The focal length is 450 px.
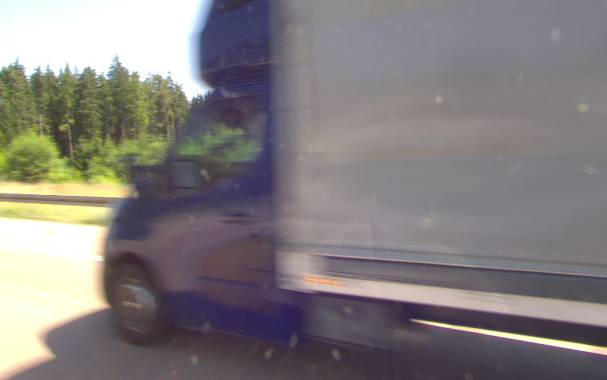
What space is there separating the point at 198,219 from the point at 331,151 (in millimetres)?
1590

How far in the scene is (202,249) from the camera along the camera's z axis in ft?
11.1

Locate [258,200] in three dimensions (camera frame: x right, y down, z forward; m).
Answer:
(-0.32, 0.07, 3.12)

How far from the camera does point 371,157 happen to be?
2839mm

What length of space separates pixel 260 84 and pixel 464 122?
1427 millimetres

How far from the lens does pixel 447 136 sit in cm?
230

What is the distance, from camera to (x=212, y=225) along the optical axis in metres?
3.36

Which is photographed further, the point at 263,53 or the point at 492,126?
the point at 263,53

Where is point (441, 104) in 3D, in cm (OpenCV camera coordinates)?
(71, -42, 234)

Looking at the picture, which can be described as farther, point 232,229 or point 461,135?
point 232,229

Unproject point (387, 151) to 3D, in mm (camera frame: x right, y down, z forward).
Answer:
(494, -218, 2673)

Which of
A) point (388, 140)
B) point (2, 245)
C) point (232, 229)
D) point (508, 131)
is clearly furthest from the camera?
point (2, 245)

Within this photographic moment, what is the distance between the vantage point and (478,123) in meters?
2.23

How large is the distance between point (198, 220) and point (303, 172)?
966mm

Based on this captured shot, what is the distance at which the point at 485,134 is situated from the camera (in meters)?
2.22

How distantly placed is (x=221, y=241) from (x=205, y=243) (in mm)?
177

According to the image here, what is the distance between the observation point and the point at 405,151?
265 centimetres

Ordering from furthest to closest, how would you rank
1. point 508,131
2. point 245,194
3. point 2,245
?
point 2,245 → point 245,194 → point 508,131

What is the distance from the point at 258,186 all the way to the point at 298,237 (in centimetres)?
42

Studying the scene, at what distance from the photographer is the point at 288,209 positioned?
3.07 meters

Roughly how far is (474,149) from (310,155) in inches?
44.0

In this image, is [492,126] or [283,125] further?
[283,125]

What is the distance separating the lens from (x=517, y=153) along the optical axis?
219 centimetres
